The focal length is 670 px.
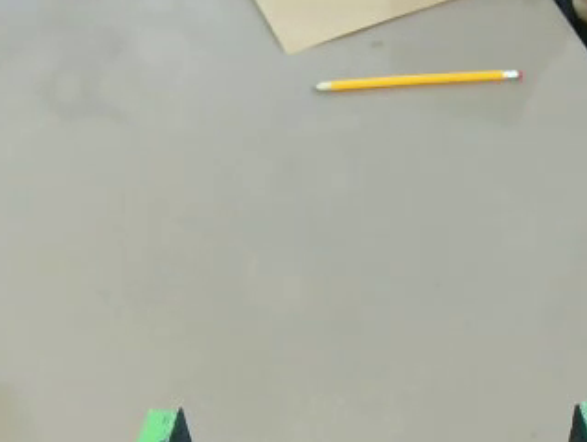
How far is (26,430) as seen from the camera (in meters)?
0.445

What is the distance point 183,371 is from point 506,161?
0.982ft

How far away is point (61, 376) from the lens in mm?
462

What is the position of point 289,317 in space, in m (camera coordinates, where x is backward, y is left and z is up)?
(-0.472, 0.003, -0.068)

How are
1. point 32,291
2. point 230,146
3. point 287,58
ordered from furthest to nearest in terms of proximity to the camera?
point 287,58, point 230,146, point 32,291

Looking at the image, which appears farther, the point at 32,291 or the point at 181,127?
the point at 181,127

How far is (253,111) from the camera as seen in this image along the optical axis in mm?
554

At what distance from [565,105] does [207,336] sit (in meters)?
0.356

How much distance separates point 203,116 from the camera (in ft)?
1.822

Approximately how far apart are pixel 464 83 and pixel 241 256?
0.243m

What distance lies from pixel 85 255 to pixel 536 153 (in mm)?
370

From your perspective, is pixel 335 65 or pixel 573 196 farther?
pixel 335 65

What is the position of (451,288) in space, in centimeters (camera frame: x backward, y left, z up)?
(-47.4, -11.4, -4.9)

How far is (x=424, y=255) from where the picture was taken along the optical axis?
487 millimetres

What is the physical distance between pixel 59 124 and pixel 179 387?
259 mm

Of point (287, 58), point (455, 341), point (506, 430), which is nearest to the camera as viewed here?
point (506, 430)

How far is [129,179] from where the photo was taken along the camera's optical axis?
1.744 ft

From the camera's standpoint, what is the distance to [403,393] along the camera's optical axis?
1.449ft

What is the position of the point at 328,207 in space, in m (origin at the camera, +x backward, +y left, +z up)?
(-0.510, -0.026, 0.011)

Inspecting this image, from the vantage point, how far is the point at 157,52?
0.590 meters

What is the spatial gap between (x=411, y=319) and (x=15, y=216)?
0.328 m

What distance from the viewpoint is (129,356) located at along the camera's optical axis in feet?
1.529

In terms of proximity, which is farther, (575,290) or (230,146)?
(230,146)
